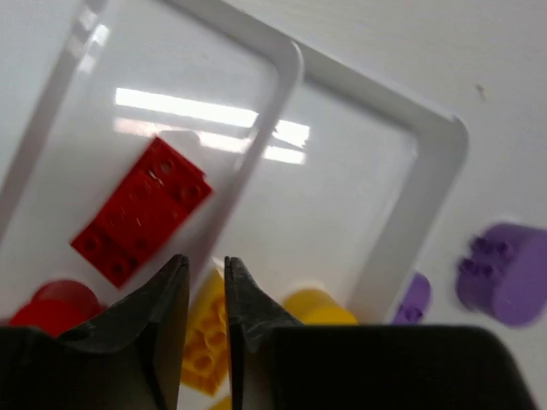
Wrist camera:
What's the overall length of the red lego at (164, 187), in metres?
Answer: 0.064 m
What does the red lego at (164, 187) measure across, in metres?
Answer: 0.032 m
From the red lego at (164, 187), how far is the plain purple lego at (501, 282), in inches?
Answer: 7.9 in
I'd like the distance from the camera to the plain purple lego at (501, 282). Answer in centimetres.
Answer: 22.5 cm
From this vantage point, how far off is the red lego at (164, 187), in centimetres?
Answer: 17.3 cm
